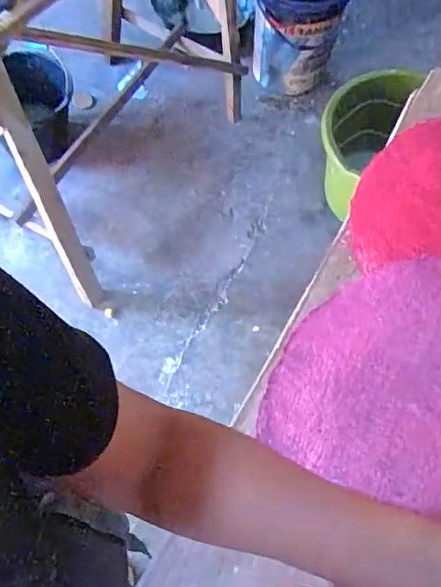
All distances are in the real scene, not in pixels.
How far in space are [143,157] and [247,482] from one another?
1.61m

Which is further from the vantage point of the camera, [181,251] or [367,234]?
[181,251]

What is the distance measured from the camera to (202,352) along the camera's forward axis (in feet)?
5.00

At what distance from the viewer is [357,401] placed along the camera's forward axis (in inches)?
19.59

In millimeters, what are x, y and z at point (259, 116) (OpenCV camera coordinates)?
(144, -667, 2026)

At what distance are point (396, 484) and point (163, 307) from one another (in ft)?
4.00

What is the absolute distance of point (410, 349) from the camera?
0.52 m

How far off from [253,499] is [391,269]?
0.29 meters

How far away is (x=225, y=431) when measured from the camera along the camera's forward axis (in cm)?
40.6

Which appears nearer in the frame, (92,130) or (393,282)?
(393,282)

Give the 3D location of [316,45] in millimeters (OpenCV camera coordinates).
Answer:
(325, -842, 1840)

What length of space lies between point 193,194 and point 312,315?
131.7 centimetres

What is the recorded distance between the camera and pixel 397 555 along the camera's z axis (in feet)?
1.22

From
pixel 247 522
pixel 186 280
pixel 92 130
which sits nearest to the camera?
pixel 247 522

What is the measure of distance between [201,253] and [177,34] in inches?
36.11

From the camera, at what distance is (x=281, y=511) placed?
38.8 cm

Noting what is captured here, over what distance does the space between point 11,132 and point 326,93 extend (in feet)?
4.43

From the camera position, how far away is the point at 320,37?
1.80m

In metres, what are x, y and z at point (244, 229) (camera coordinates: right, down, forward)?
(0.077, -0.209, 1.747)

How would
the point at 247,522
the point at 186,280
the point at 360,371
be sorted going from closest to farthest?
the point at 247,522, the point at 360,371, the point at 186,280

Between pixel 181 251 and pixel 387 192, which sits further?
pixel 181 251

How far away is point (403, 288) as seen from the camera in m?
0.55

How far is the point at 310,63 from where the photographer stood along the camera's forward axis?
195.0 centimetres
